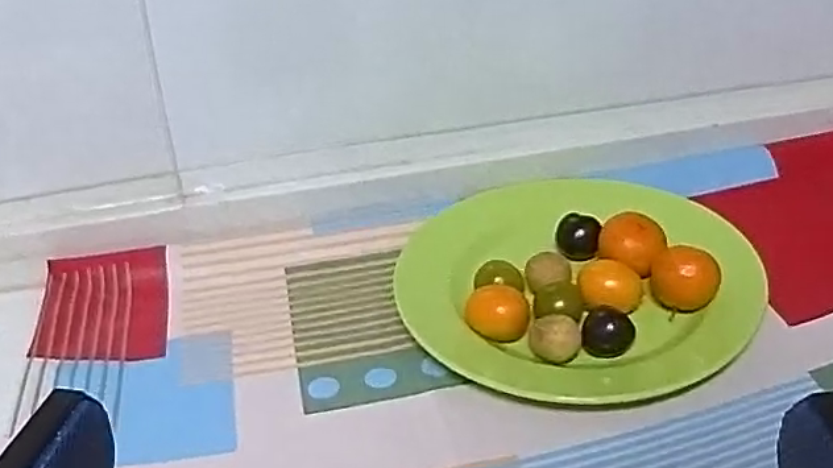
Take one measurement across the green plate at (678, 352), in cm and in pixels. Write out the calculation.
True size ~ 21.7 cm
Edge pixels: (394, 293), (767, 293)
Apparent size = 767 - 394 = 373 px
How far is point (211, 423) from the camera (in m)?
0.397
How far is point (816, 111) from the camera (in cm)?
60.3
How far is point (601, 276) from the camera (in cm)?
44.5
